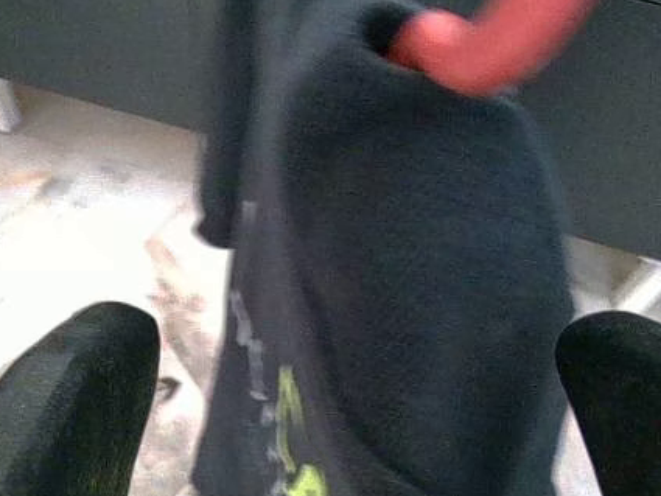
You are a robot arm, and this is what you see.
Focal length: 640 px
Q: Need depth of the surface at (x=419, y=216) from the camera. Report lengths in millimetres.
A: 94 millimetres from the camera.
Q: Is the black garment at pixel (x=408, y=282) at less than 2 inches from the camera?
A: Nope.
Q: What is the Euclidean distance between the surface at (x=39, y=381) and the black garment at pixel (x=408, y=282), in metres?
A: Estimated: 0.053 metres.
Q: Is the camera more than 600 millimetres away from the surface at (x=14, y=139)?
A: Yep.
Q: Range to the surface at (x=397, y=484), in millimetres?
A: Roughly 99 millimetres from the viewpoint.
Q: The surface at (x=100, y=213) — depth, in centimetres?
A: 96.7 centimetres from the camera.
